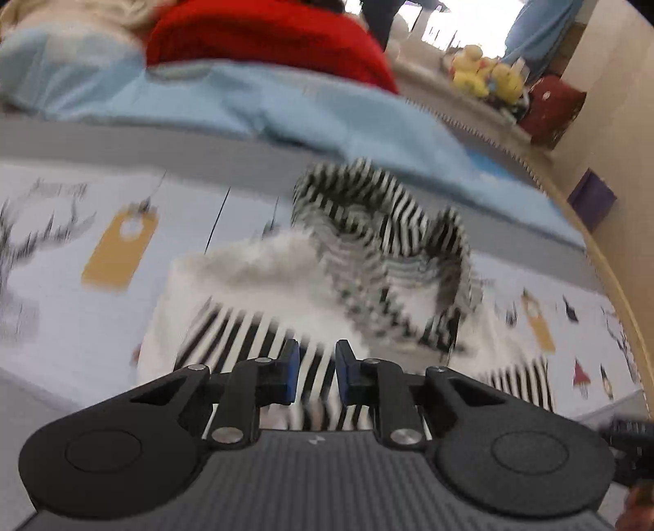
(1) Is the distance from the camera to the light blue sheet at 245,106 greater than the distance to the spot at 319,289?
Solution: yes
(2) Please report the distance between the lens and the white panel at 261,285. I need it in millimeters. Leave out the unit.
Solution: 310
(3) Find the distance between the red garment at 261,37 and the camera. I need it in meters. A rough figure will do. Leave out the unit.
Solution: 0.44
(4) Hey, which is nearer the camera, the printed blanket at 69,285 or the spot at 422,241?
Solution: printed blanket at 69,285
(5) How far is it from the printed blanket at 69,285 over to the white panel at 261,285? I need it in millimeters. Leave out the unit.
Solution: 220
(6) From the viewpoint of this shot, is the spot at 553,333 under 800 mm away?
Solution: yes
